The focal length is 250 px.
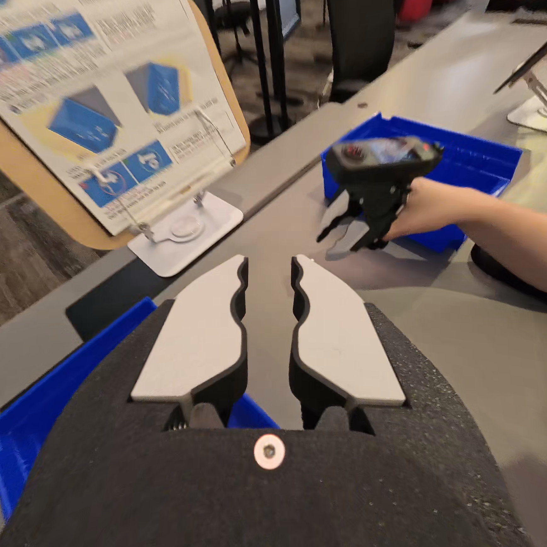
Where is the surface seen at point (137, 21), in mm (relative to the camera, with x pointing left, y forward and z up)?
(173, 323, 322)

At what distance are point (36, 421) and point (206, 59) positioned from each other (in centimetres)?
54.6

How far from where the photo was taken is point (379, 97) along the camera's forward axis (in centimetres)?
89.7

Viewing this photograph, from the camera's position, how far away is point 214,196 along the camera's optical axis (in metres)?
0.615

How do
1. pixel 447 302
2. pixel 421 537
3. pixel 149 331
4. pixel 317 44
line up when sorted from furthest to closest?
pixel 317 44
pixel 447 302
pixel 149 331
pixel 421 537

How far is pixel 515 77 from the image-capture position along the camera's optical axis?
1.952 ft

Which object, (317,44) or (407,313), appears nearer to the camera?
(407,313)

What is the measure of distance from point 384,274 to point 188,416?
44.4cm

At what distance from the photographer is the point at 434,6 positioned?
3674 millimetres

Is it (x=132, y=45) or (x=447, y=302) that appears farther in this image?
(x=447, y=302)

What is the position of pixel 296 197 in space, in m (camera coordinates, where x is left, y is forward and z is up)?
(-0.053, 0.589, 0.175)

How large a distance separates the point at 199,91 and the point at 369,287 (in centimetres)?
41.8

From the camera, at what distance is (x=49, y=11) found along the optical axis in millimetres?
274

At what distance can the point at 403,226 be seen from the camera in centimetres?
32.9

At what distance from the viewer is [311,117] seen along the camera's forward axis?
2.649 ft

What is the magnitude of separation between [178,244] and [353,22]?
1348 mm

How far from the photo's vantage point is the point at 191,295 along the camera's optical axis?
0.316 feet

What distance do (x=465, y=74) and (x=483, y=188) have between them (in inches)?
29.11

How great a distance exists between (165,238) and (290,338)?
34.4cm

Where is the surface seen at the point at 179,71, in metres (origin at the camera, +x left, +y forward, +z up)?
(0.137, 0.369, 0.294)

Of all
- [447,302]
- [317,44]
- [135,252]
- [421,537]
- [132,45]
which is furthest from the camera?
[317,44]

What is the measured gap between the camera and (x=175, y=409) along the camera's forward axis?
61mm
